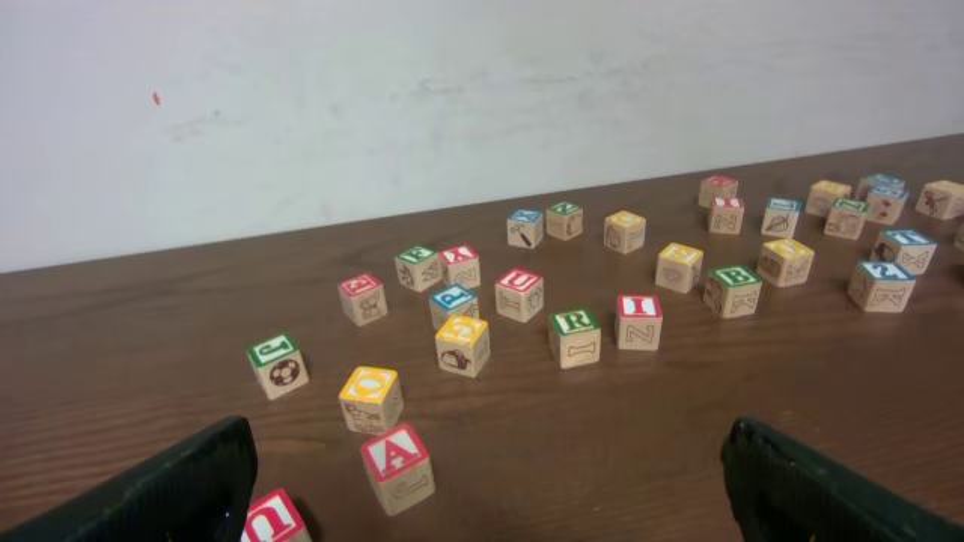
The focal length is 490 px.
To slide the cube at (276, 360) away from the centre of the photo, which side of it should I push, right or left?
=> right
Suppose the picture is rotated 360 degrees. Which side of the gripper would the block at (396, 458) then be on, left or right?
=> left
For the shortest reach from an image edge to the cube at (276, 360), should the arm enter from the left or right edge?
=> left
